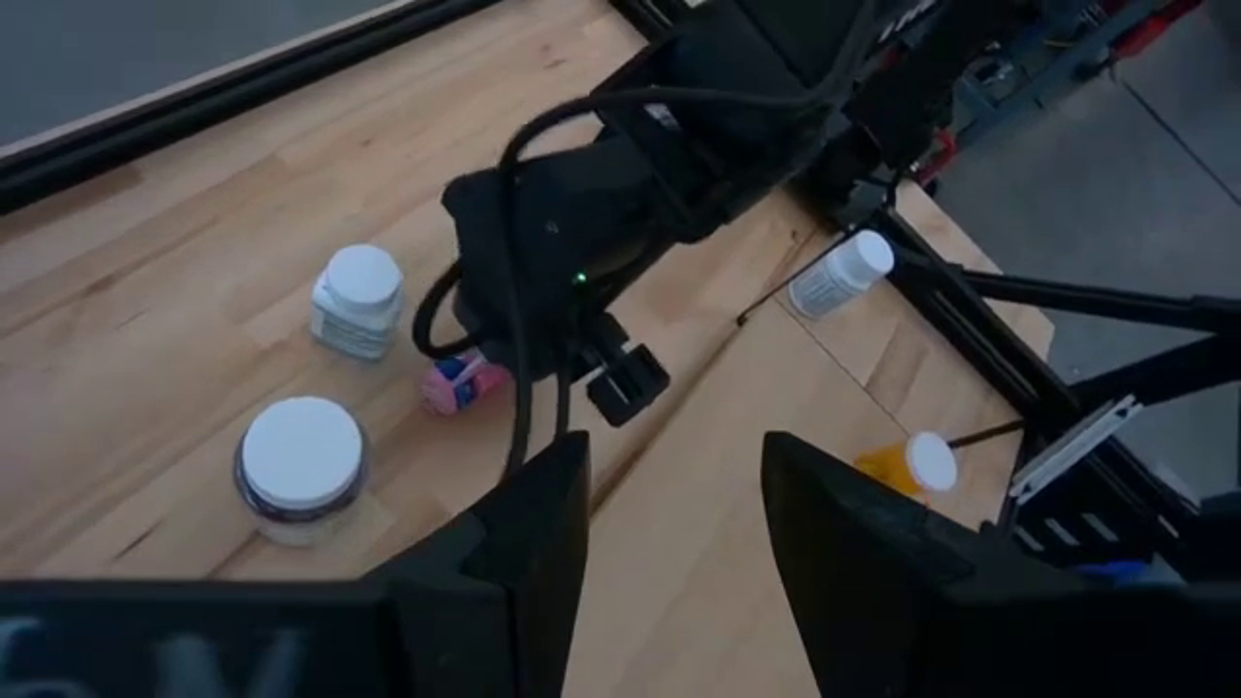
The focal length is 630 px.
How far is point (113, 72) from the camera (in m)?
1.308
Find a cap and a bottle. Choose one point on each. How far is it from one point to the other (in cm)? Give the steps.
Cap: at (303, 437), depth ~ 29.1 cm
Bottle: at (859, 262), depth ~ 56.2 cm
Difference in the image plane ~ 38.0 cm
Depth difference = 56.2 - 29.1 = 27.1 cm
Distance = sqrt(difference in the image plane**2 + depth difference**2) = sqrt(38.0**2 + 27.1**2) = 46.7 cm
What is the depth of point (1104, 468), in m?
0.725
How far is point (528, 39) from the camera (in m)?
0.620
